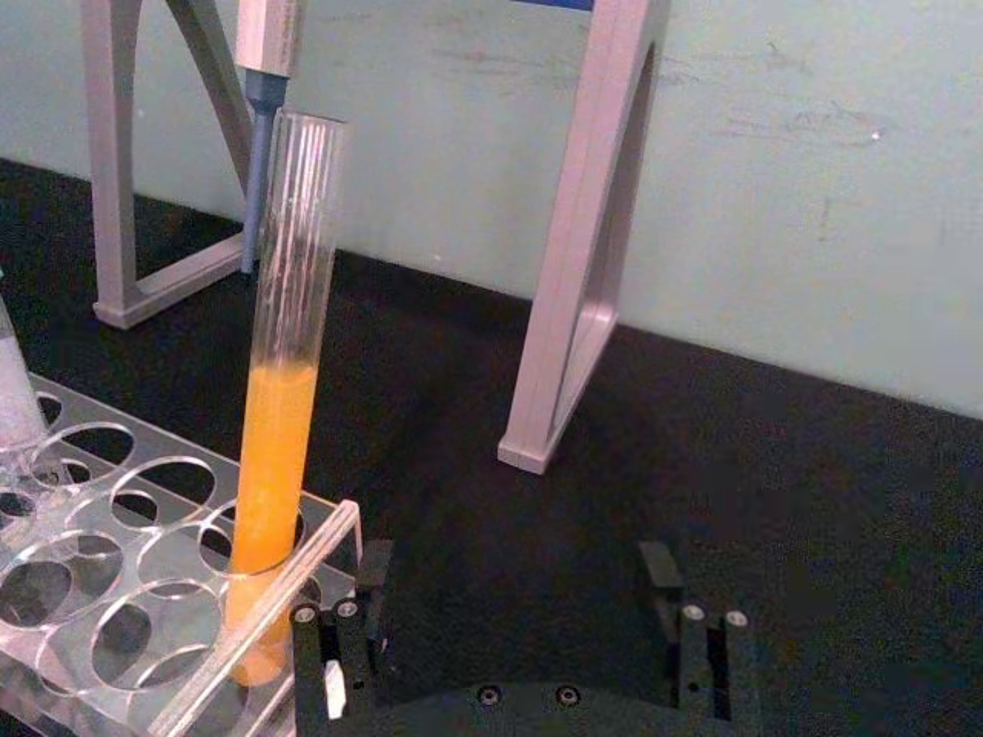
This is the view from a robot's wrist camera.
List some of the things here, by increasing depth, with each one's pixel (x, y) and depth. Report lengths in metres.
- test tube with orange liquid: [292, 294], 0.143 m
- pipette: [268, 31], 0.265 m
- gray pipette stand: [573, 320], 0.281 m
- gray pipette stand: [109, 26], 0.318 m

